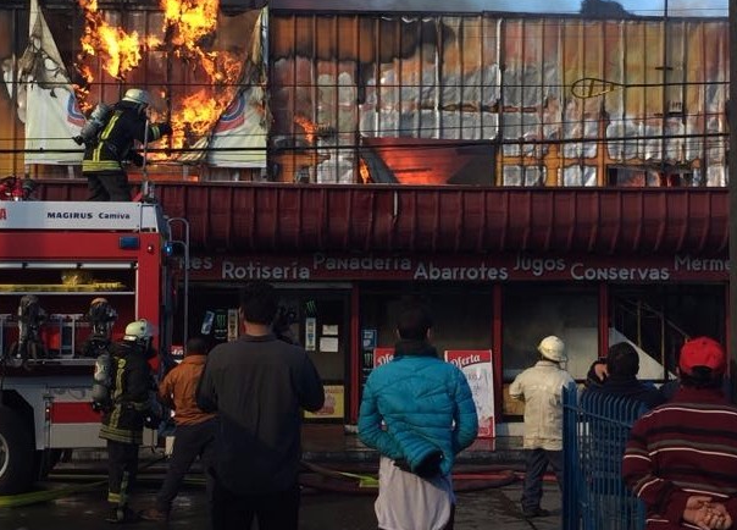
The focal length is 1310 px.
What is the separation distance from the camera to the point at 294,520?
245 inches

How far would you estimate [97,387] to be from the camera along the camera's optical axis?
11.2 m

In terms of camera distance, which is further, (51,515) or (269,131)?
(269,131)

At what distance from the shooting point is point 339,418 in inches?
802

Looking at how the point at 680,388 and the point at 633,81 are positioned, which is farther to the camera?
the point at 633,81

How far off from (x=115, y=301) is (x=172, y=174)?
8.71m

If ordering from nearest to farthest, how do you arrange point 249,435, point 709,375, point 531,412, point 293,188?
point 709,375 → point 249,435 → point 531,412 → point 293,188

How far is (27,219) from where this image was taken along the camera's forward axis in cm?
1261

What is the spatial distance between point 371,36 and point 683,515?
57.8 ft

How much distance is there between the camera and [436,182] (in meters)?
21.4

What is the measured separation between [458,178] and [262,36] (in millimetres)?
3981

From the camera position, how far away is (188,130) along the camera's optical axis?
21.4m

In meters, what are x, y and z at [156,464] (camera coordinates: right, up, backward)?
(-2.52, -2.38, -15.82)

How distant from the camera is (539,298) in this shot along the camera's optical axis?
2075 cm

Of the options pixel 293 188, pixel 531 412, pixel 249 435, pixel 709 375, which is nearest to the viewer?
pixel 709 375

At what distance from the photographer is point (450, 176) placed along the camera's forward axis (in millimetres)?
21395

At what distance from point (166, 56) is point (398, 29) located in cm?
387

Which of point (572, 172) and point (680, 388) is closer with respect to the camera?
point (680, 388)

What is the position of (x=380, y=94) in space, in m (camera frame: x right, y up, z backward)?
(0.19, 2.82, -21.57)

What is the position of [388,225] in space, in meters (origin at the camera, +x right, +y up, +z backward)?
(0.31, 0.61, -19.95)

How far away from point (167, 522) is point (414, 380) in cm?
561

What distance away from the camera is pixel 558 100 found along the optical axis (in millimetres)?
21676

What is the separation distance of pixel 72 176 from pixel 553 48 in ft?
26.9
